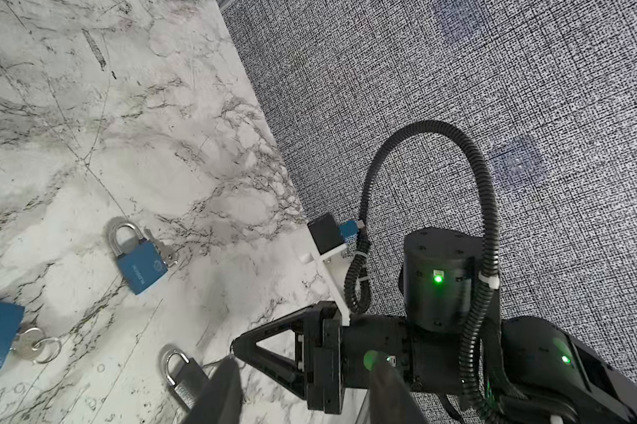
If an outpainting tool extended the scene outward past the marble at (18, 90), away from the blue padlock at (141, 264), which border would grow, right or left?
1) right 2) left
2) left
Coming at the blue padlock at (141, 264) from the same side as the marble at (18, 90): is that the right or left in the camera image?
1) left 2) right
1) left
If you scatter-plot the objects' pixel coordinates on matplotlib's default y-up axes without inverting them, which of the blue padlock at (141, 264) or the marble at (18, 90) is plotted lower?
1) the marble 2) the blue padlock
1) the marble
